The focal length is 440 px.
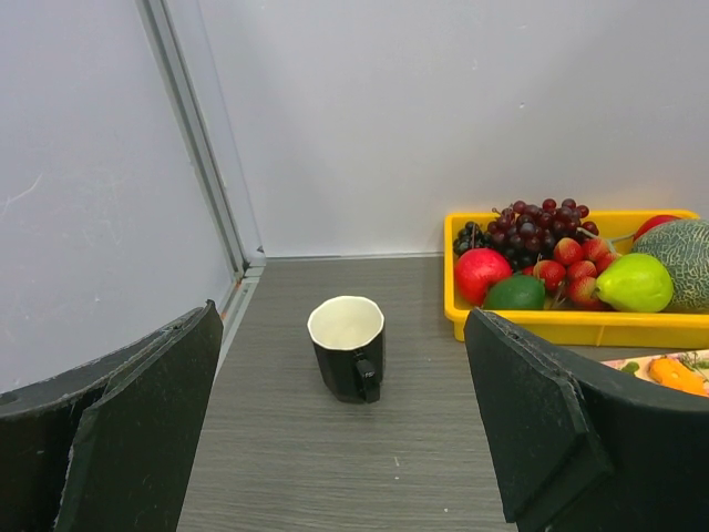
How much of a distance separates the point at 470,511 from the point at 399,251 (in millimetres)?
443

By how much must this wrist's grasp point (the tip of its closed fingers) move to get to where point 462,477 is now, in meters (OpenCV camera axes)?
(0.110, 0.189, 0.280)

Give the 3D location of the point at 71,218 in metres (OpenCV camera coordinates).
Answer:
(-0.292, -0.051, 0.443)

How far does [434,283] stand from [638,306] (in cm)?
27.5

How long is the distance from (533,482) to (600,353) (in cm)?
50.3

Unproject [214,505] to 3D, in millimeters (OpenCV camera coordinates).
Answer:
(-142, 239, 434)

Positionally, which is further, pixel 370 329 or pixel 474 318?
pixel 370 329

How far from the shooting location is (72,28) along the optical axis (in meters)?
0.446

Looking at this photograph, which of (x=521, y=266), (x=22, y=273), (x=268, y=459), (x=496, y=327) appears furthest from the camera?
(x=521, y=266)

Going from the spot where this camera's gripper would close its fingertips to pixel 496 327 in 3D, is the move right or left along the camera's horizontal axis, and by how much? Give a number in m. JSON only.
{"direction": "right", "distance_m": 0.043}

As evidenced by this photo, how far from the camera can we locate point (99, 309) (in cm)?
47.8

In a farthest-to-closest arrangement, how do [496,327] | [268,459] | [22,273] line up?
[268,459]
[22,273]
[496,327]

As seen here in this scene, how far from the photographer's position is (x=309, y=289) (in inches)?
27.60

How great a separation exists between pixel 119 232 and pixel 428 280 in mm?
435

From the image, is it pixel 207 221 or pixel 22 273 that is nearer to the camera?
pixel 22 273

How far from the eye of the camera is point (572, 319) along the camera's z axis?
0.500 meters

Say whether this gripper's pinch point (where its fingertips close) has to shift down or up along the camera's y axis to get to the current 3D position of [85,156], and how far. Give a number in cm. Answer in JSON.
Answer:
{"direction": "up", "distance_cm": 13.8}

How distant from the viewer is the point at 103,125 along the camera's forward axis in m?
0.488

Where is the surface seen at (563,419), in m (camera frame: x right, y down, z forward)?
(0.040, 0.029, 0.084)

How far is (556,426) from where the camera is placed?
0.087 meters

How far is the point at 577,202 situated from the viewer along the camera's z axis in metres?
0.681

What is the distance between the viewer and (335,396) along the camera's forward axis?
0.511 metres

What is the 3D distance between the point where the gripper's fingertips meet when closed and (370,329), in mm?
349

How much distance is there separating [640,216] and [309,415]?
0.566 metres

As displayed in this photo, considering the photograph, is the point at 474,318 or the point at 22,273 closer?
the point at 474,318

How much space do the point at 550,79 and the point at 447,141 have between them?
157mm

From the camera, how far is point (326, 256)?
775mm
